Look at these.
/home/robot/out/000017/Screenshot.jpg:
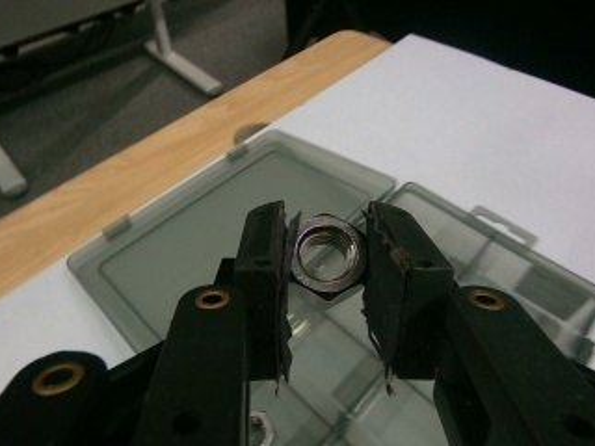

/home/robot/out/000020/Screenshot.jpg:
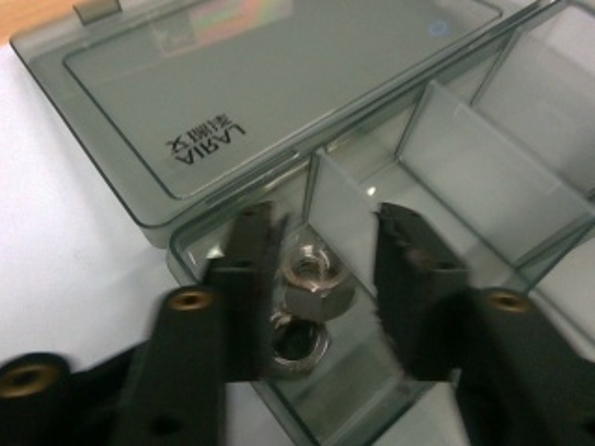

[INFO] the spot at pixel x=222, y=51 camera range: 183mm
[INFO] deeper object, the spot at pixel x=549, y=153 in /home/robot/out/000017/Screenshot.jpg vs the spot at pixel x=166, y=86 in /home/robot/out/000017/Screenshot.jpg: the spot at pixel x=166, y=86 in /home/robot/out/000017/Screenshot.jpg
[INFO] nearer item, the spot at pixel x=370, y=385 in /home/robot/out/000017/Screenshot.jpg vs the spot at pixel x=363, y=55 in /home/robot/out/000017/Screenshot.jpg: the spot at pixel x=370, y=385 in /home/robot/out/000017/Screenshot.jpg
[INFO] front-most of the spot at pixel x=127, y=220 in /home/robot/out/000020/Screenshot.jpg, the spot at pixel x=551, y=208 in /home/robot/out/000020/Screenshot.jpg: the spot at pixel x=551, y=208 in /home/robot/out/000020/Screenshot.jpg
